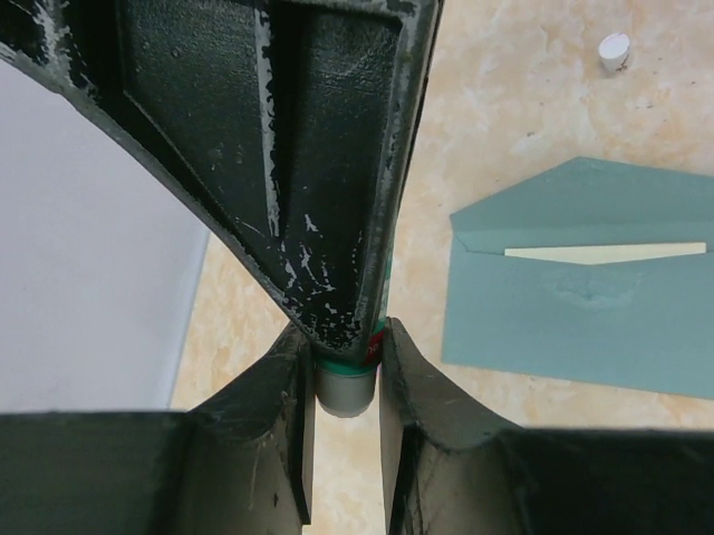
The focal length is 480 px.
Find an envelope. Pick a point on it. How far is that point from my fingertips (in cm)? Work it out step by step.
Where the fingertips would meet: at (346, 330), depth ~ 14.9 cm
Envelope: at (678, 323), depth ~ 30.3 cm
Forward = object depth - fingertip depth = 30.3 - 14.9 = 15.4 cm
Right of the fingertips ~ 21.1 cm
Down from the fingertips ~ 1.6 cm
Total distance = sqrt(forward**2 + right**2 + down**2) = sqrt(15.4**2 + 21.1**2 + 1.6**2) = 26.2 cm
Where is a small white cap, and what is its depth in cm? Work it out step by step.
Position in the image: (616, 44)
Edges: (614, 33), (614, 71)
Apparent size = 71 - 33 = 38 px
Physical size ~ 2.6 cm
Distance = focal length * physical size / apparent size = 480 * 2.6 / 38 = 32.8 cm
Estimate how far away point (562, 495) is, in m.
0.031
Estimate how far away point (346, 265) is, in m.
0.101
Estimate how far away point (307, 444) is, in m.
0.125
